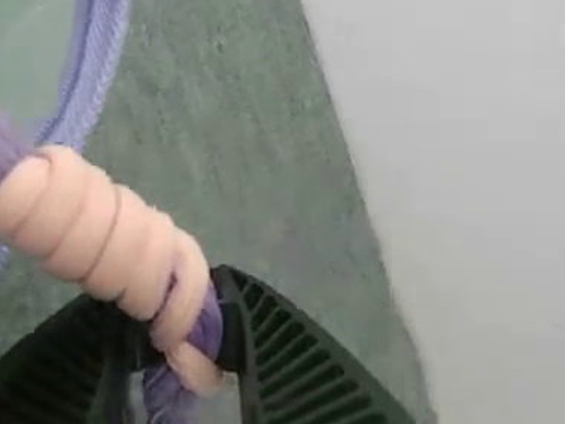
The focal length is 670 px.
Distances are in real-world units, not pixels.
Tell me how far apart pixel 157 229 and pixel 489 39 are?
40.4 centimetres

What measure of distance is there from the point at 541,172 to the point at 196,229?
0.231 metres

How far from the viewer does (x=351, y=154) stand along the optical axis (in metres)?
0.545

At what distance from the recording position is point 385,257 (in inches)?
21.86

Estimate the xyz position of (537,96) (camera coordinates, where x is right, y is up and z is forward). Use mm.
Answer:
(164, 75, 443)

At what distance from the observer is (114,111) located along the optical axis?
1.263 feet

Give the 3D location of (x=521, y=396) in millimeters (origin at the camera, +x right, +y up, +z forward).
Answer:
(174, -134, 518)

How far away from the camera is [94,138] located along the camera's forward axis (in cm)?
37.3

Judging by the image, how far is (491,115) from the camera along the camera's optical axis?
0.466 meters

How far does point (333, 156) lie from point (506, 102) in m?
0.135

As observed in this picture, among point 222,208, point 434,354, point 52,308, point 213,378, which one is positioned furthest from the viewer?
point 434,354

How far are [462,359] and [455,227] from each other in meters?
0.106

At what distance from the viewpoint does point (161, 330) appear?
9.9cm

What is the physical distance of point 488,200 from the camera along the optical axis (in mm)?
486

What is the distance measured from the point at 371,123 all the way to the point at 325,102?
4.0 cm

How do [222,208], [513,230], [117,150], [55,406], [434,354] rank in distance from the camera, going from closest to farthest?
[55,406] < [117,150] < [222,208] < [513,230] < [434,354]

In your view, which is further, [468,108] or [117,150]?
[468,108]

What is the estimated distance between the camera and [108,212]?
0.294ft

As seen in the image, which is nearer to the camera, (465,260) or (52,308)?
(52,308)

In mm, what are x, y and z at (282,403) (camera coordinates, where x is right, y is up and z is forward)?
(0, -26, 93)

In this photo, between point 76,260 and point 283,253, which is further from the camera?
point 283,253

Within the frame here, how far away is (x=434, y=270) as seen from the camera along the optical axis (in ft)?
1.743

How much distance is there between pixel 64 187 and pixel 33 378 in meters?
0.026
